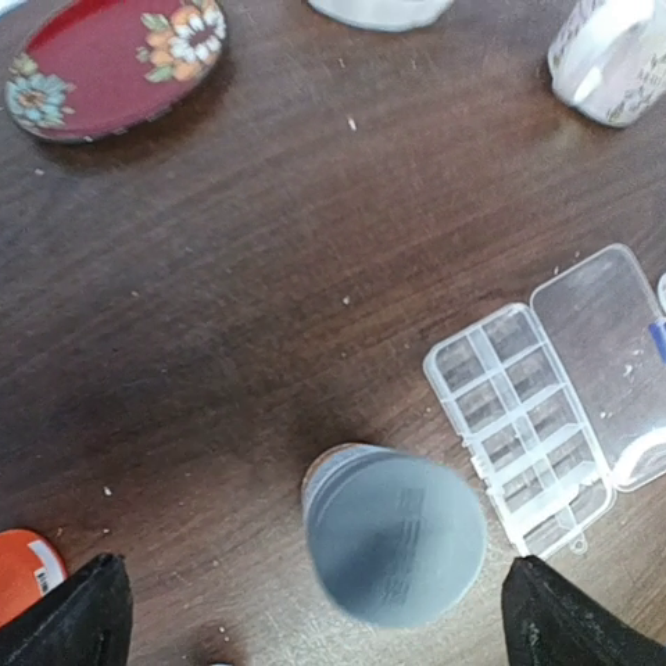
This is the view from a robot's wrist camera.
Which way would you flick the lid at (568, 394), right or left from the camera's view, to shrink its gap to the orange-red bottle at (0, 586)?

left

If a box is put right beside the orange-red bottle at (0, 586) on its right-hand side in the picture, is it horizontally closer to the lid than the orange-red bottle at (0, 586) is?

yes

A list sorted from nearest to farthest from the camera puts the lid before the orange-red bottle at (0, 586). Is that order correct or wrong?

wrong

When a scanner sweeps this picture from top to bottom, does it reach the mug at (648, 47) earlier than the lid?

yes

